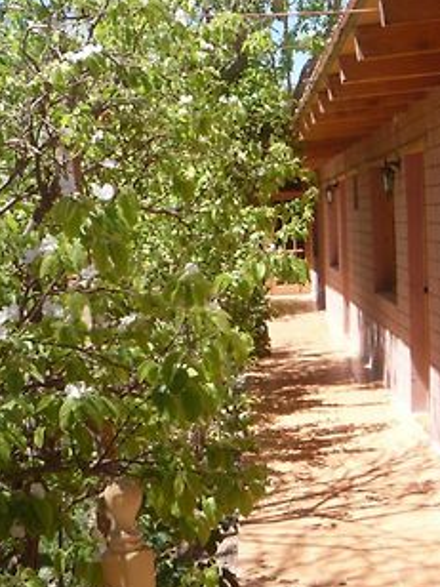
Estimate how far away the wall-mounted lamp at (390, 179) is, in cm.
975.8
